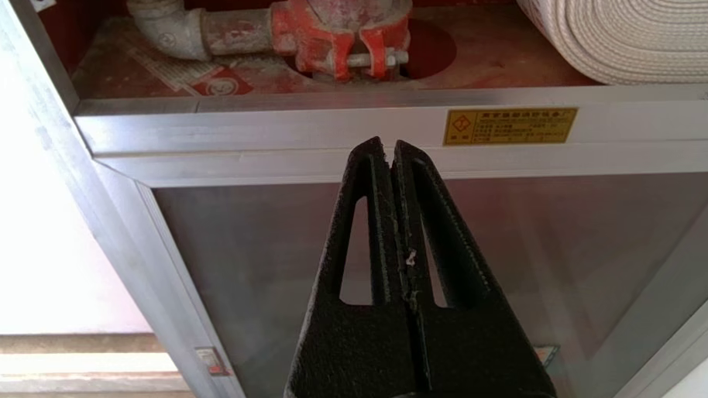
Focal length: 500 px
distance camera the yellow label located at x=510, y=125
[centimeters] Answer in a sentence.
Answer: The estimated depth of the yellow label located at x=510, y=125 from the camera is 35.9 centimetres.
I want to know how far pixel x=300, y=145 is from the yellow label located at x=510, y=125. [centimeters] Answer in a sentence.
Answer: Measured point to point, pixel x=300, y=145 and the yellow label located at x=510, y=125 are 15.2 centimetres apart.
Camera distance of pixel x=671, y=139 (centimeters)? Answer in a sentence.
Answer: Looking through the camera, pixel x=671, y=139 is about 37.3 centimetres away.
which of pixel x=701, y=187 and pixel x=18, y=143 does the camera see from farther away
Answer in a sentence.
Answer: Measured from the camera, the farther of pixel x=701, y=187 and pixel x=18, y=143 is pixel x=18, y=143.
Distance between pixel x=506, y=15 and pixel x=701, y=187 please
[centimeters] Answer in a sentence.
Answer: The distance from pixel x=506, y=15 to pixel x=701, y=187 is 21.7 centimetres.
the depth at pixel x=529, y=279 (centimeters)? Answer in a sentence.
Answer: The distance between the lens and pixel x=529, y=279 is 51.6 centimetres.
Need the closer of pixel x=535, y=211 and pixel x=300, y=145 to the camera. Answer in a sentence.
Answer: Comparing pixel x=535, y=211 and pixel x=300, y=145, the smaller distance from the camera belongs to pixel x=300, y=145.
Can you tell if pixel x=506, y=15 is more than 80 centimetres away from the camera? Write 1 for yes and 0 for no.
Answer: 0
